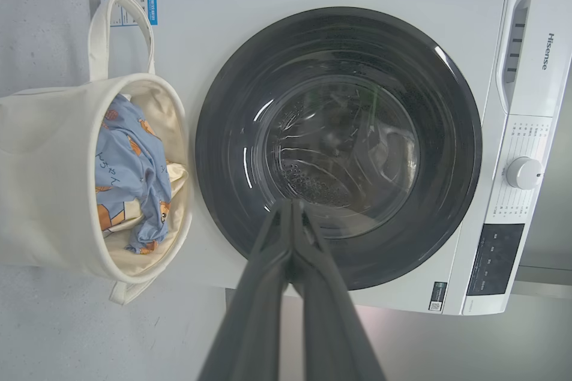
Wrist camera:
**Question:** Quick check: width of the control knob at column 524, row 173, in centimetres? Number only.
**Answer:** 5.9

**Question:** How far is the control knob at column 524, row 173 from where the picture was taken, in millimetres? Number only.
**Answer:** 506

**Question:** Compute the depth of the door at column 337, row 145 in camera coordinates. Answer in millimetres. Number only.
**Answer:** 564

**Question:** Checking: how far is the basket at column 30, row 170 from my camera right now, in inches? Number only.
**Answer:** 13.0

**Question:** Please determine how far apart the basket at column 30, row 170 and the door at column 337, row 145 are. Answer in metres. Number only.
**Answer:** 0.450

